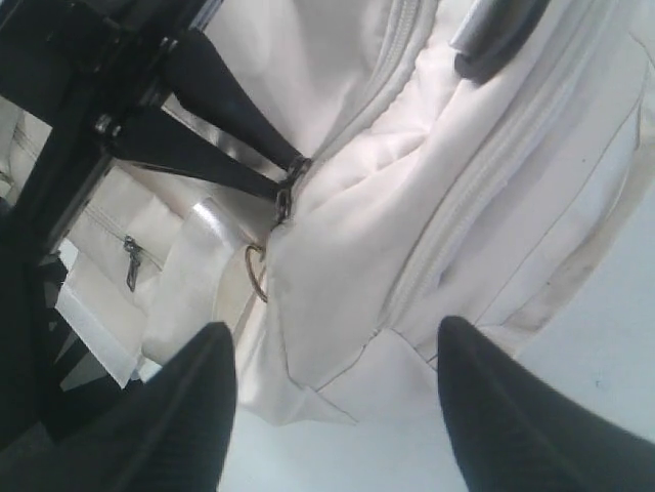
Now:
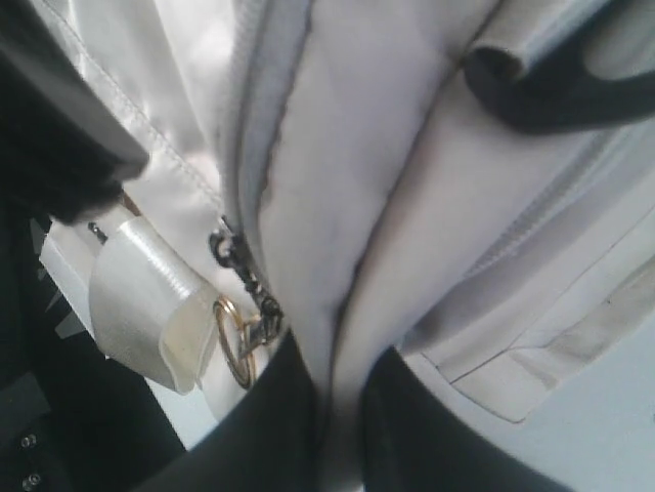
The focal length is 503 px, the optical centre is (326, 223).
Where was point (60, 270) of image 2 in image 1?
[76, 314]
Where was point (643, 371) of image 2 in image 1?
[574, 348]
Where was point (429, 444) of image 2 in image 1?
on the gripper
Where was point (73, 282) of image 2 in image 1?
[87, 323]
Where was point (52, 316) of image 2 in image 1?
[60, 367]
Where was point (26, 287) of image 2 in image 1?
[37, 340]
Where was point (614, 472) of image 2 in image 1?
hidden
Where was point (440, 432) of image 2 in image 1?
on the gripper
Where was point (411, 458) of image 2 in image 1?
on the gripper
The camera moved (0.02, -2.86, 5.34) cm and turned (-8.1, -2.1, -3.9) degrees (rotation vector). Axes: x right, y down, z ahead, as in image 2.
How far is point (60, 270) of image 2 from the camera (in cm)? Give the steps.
Same point in image 1: (76, 314)
Lens distortion: small
Without the rotation = (76, 314) rotated by (8.1, 2.1, 3.9) degrees = (99, 225)
Shift in y = 225 - 270 = -45 px
Pixels from centre = 225 - 223 = 2 px
Depth = (focal length × move down - pixels from centre × move ahead) / shift = (503 × (-2.86) - 2 × 5.34) / (-45) = (-1438.58 - 10.68) / (-45) = -1449.26 / (-45) = 32.2 cm
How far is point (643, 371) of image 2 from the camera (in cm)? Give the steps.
Same point in image 1: (574, 348)
Lens distortion: small
Without the rotation = (574, 348) rotated by (8.1, 2.1, 3.9) degrees = (584, 293)
Shift in y = 293 - 371 = -78 px
Pixels from centre = 293 - 223 = 70 px
Depth = (focal length × move down - pixels from centre × move ahead) / shift = (503 × (-2.86) - 70 × 5.34) / (-78) = (-1438.58 - 373.8) / (-78) = -1812.38 / (-78) = 23.2 cm
